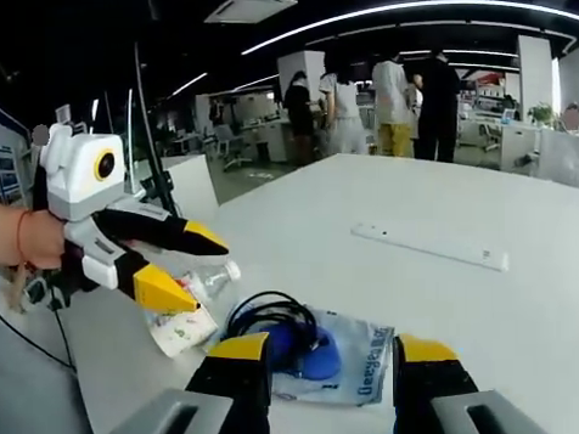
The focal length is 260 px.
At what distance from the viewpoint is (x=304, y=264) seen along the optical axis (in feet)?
1.408

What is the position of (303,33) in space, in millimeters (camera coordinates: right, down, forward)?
(132, -3929, 4468)

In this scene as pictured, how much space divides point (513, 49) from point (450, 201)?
5.711m

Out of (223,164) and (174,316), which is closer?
(174,316)

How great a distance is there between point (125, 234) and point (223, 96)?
5.949 meters

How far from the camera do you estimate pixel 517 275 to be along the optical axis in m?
0.272

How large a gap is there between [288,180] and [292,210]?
0.869ft

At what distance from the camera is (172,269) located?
49.4 cm

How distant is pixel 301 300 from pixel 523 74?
5798 millimetres

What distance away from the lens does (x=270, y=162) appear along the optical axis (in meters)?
4.602

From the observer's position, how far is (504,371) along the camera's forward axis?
16.1 centimetres

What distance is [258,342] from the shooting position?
0.096 metres

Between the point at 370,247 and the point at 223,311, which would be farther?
the point at 370,247

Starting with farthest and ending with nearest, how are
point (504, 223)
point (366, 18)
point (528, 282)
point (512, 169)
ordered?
point (366, 18)
point (512, 169)
point (504, 223)
point (528, 282)

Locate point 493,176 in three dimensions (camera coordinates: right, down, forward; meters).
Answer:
(0.650, -0.140, 0.631)

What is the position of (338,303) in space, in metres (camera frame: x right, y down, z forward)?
(0.065, 0.118, 0.332)

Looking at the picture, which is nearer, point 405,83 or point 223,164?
point 405,83

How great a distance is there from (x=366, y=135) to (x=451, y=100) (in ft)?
3.572

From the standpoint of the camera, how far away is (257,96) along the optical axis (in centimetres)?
532.8

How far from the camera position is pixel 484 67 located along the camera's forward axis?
3.537 m

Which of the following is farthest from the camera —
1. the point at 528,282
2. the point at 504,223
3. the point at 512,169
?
the point at 512,169

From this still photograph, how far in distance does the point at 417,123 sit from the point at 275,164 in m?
2.549

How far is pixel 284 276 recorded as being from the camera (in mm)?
409
